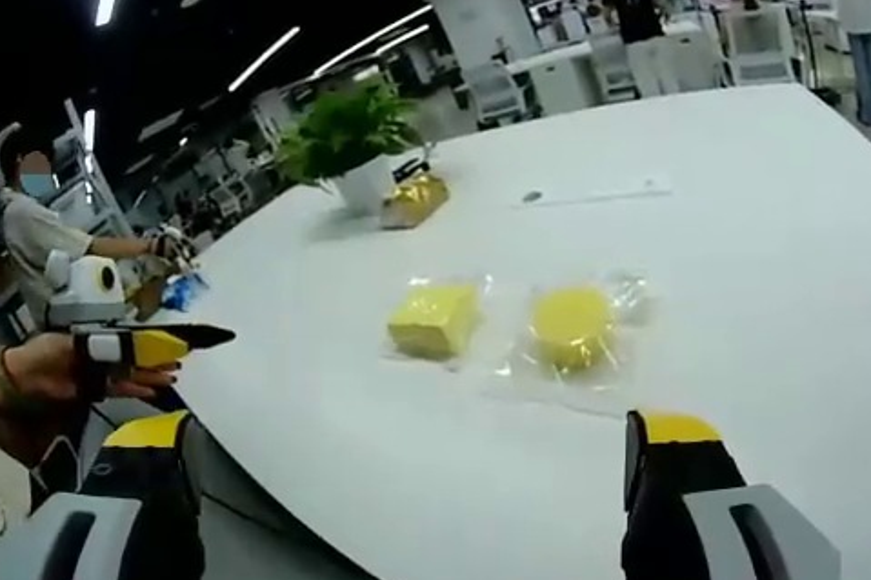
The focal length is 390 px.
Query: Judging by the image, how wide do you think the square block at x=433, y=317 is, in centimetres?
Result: roughly 10 centimetres
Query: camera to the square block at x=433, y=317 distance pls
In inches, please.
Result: It's about 16 inches away.
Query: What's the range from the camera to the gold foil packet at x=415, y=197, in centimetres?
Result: Roughly 77 centimetres.
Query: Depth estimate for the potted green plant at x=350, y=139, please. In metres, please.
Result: It's about 0.87 metres away.
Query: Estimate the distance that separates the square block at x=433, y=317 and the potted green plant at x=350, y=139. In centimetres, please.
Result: That's roughly 60 centimetres.
